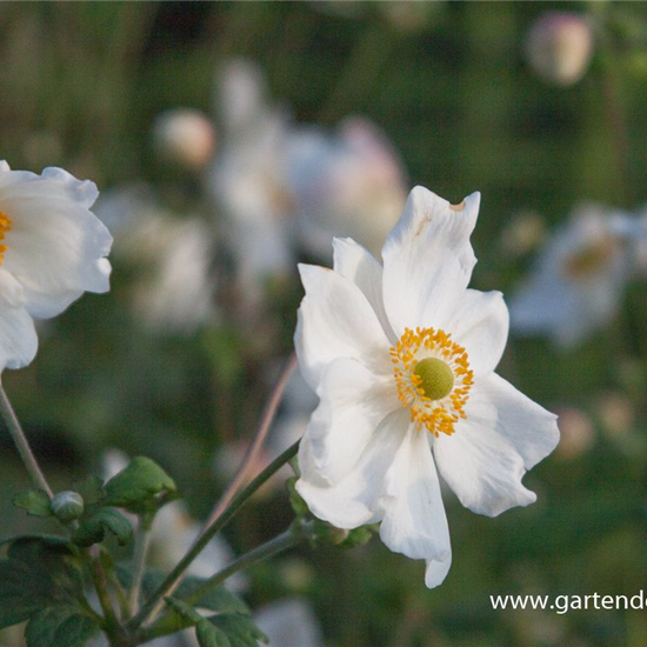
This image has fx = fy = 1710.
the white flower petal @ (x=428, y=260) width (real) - 16 millimeters
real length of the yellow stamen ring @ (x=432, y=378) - 20 millimeters
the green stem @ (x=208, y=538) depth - 280 millimeters
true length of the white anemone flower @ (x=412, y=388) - 70 millimeters
